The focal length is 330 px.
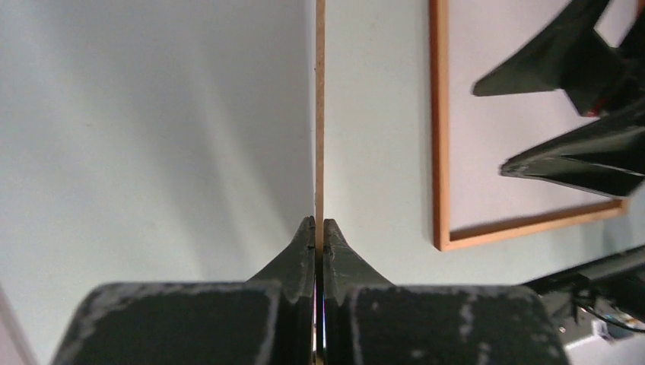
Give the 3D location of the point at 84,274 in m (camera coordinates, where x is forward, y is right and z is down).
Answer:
(0.384, -0.284, 0.108)

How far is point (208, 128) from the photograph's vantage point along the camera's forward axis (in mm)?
379

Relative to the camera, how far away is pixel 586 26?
0.809ft

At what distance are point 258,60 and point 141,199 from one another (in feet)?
0.694

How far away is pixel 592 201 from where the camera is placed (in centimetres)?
52.2

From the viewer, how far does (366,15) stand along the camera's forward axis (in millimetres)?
390

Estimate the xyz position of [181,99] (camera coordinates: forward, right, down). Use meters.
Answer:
(0.367, -0.162, -0.093)

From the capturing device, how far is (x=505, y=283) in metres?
0.526

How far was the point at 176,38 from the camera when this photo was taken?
35.3cm

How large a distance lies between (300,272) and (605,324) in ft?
2.494

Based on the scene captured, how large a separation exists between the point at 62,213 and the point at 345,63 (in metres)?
0.369

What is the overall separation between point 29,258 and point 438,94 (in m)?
0.521

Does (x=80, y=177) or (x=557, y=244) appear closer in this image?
(x=80, y=177)

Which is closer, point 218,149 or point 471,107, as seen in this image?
point 218,149

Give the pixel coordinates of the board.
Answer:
(319,114)

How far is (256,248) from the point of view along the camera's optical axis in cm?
42.2

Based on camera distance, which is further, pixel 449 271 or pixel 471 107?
pixel 449 271

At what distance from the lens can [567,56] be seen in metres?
0.264
